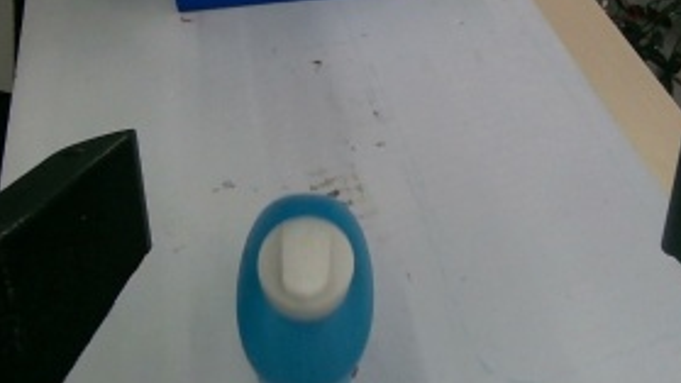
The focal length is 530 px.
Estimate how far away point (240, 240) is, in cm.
38.0
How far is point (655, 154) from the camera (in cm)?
46.5
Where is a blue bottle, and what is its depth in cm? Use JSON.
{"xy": [303, 274], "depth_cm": 17.0}
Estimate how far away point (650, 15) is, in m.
1.586
